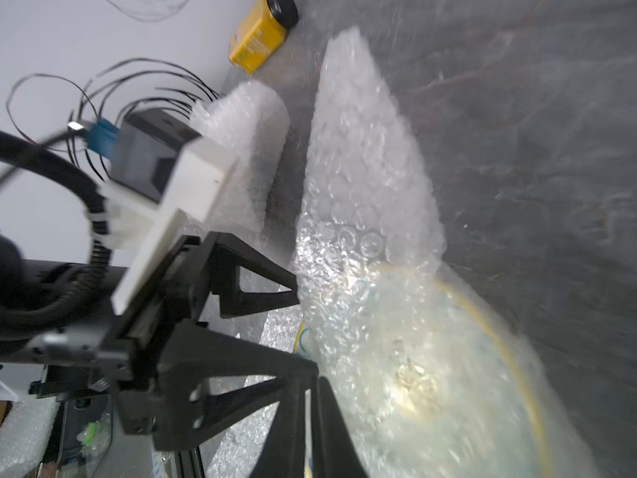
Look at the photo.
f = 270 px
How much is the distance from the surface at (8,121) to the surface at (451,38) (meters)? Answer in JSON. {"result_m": 0.648}
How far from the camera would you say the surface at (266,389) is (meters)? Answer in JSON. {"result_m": 0.155}
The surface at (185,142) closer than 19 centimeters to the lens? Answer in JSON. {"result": true}
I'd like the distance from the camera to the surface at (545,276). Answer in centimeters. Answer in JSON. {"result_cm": 13.9}
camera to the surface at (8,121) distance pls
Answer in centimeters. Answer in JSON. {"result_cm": 41.7}
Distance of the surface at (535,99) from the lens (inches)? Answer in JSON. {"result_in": 6.1}
